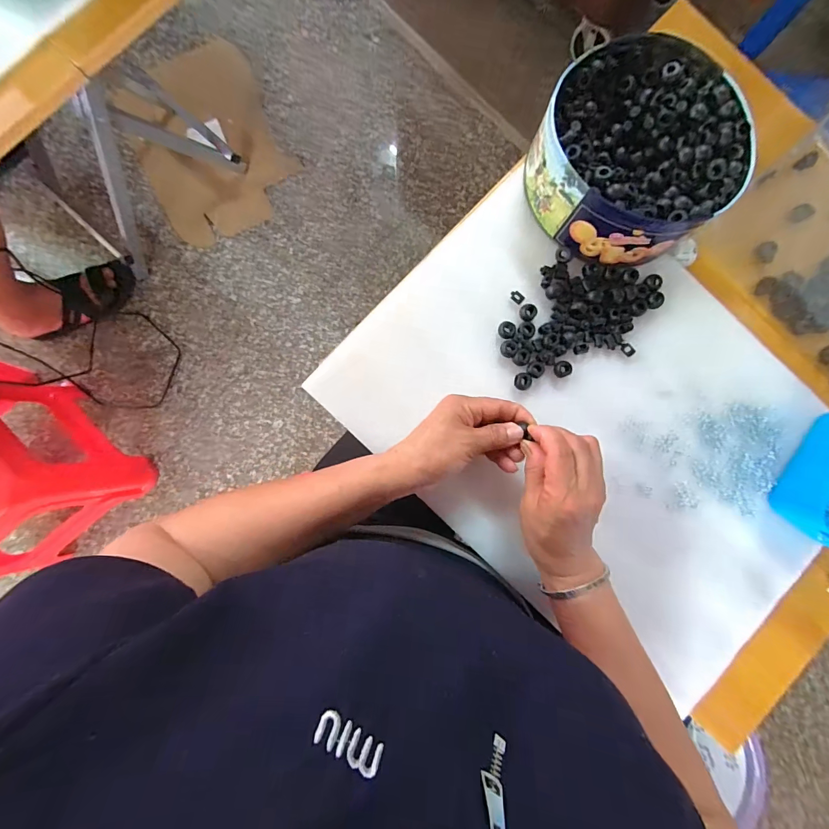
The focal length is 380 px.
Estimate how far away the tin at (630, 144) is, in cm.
37.1
